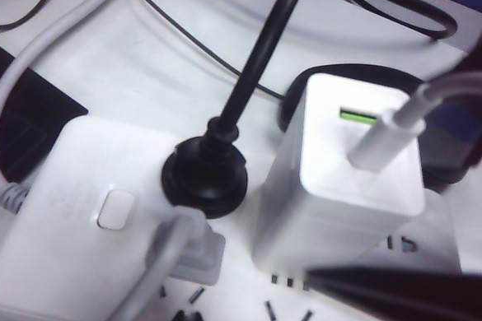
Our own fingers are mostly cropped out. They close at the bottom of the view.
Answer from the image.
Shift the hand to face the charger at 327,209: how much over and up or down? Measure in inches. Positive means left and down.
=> -1.4, -0.9
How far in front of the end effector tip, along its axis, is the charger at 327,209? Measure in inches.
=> 0.6
